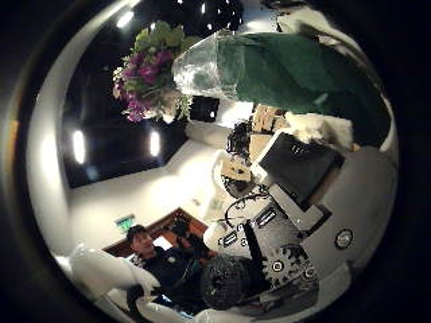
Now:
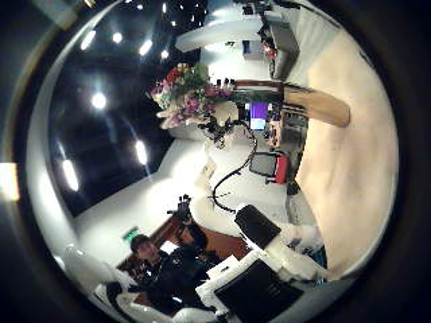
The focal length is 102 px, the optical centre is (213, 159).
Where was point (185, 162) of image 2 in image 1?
[195, 163]
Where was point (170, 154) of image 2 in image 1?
[181, 152]
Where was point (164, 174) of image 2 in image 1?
[172, 170]
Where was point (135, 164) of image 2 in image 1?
[145, 154]
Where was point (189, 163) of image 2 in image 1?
[198, 165]
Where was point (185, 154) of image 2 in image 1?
[196, 155]
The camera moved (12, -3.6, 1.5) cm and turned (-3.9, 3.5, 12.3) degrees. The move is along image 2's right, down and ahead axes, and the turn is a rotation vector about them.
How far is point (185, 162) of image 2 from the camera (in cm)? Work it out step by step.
Match in image 1: (195, 163)
Lens distortion: small
With the camera's turn undone = (195, 163) rotated by (3.9, -3.5, -12.3) degrees = (189, 161)
Parallax in x = 189 - 185 = 4 px, too small to triangulate
Estimated depth ≈ 272.0 cm
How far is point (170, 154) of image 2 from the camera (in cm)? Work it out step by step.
Match in image 1: (181, 152)
Lens distortion: small
With the camera's turn undone = (181, 152) rotated by (3.9, -3.5, -12.3) degrees = (172, 153)
Parallax in x = 172 - 170 = 2 px, too small to triangulate
Estimated depth ≈ 300.6 cm
